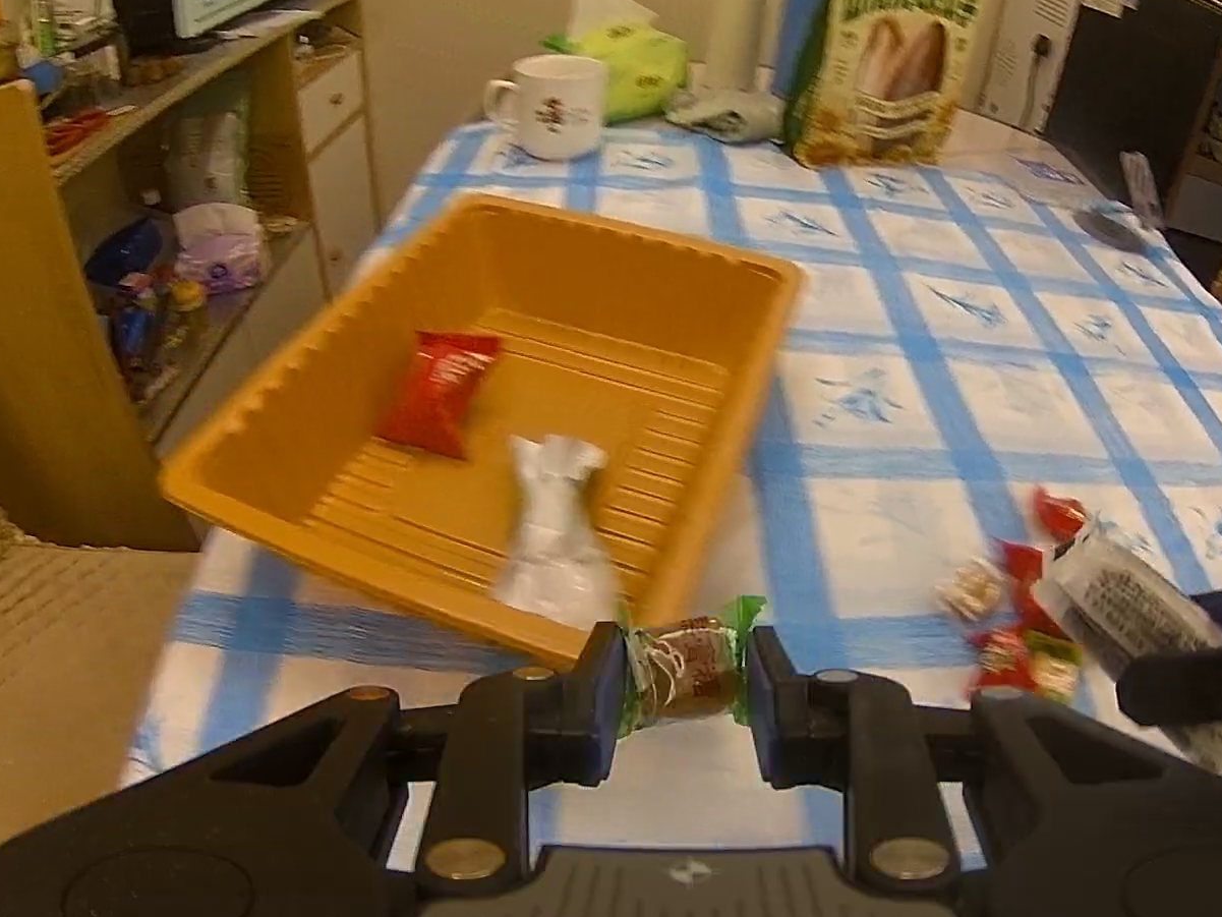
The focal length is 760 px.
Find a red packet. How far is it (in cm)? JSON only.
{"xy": [437, 406], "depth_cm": 35.0}
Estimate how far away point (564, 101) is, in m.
0.595
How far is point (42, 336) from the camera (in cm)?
60.0
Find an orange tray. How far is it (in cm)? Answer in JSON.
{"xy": [282, 384], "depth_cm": 30.3}
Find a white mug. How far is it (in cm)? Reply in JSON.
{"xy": [557, 104], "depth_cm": 59.5}
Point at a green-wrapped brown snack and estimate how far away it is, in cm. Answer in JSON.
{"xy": [694, 669], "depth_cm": 14.2}
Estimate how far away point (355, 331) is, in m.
0.344
